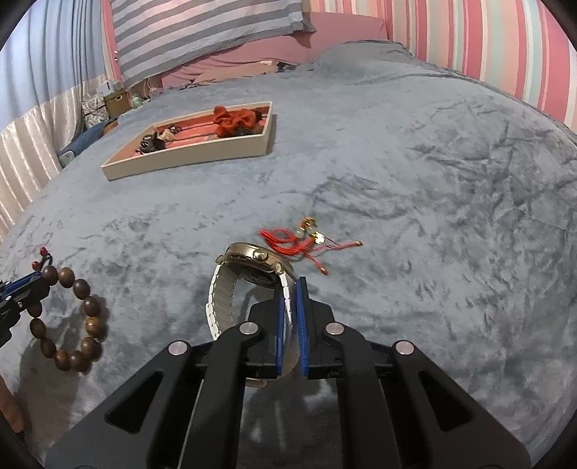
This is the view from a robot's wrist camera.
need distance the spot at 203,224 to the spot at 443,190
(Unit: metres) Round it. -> 0.28 m
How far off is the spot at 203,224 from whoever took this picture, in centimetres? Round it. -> 22 cm
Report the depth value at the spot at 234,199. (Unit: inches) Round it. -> 10 in
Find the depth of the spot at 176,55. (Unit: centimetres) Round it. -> 129 cm
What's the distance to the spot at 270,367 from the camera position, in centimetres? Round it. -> 7 cm
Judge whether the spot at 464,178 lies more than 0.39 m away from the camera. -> no
